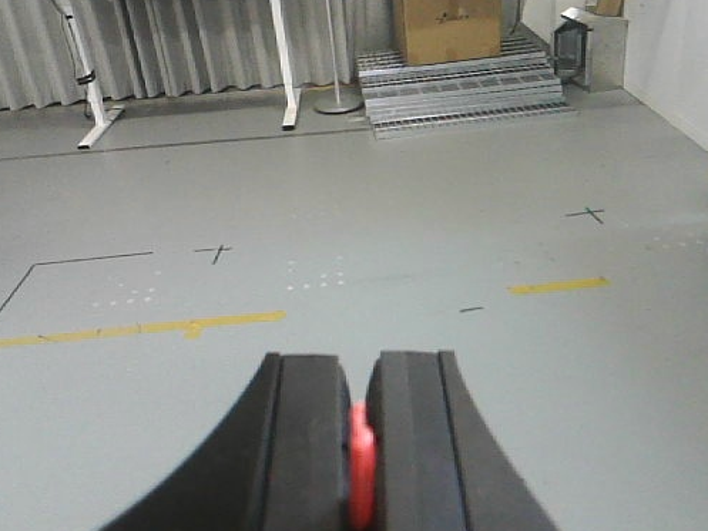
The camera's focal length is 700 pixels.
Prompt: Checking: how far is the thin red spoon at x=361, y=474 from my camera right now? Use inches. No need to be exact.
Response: 4 inches

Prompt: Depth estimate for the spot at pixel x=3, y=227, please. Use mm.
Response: 2739 millimetres

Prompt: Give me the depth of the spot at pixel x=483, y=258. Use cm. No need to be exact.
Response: 217 centimetres

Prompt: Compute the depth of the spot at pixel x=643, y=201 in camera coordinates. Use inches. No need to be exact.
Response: 95 inches

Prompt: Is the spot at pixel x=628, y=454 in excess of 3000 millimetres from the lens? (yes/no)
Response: no

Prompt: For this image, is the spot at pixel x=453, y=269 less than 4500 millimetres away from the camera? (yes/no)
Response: yes

